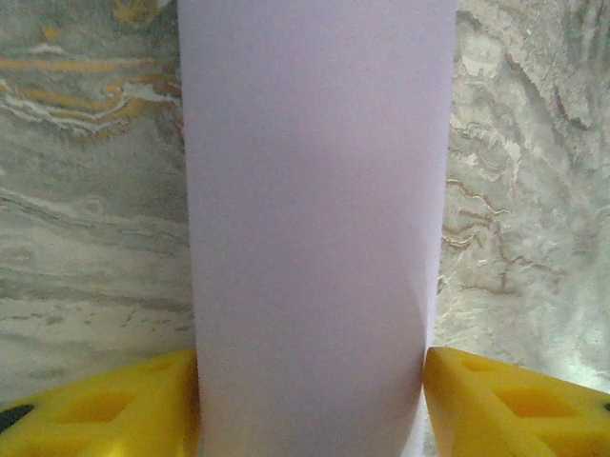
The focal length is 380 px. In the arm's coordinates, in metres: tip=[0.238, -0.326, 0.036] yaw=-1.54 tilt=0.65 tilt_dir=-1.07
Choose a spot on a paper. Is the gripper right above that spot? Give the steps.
Paper: at (316, 99)
Spot straight below the gripper: (314, 369)
Offset right in the image ≈ -0.010 m
Offset up in the image ≈ 0.061 m
Image right, in the arm's axes = (cos(yaw), sin(yaw)) = (cos(-1.54), sin(-1.54)) = (0.031, -1.000)
Image up, in the arm's axes = (-sin(yaw), cos(yaw)) = (1.000, 0.031)
Move = offset right × image right + offset up × image up = -0.010 × (0.031, -1.000) + 0.061 × (1.000, 0.031) = (0.061, 0.012) m
Target = tip + move = (0.238, -0.326) + (0.061, 0.012) = (0.299, -0.314) m
Length of the move = √(0.061² + 0.012²) = 0.062 m
Lined up (within 0.02 m)? 0.062 ≥ 0.02, so no
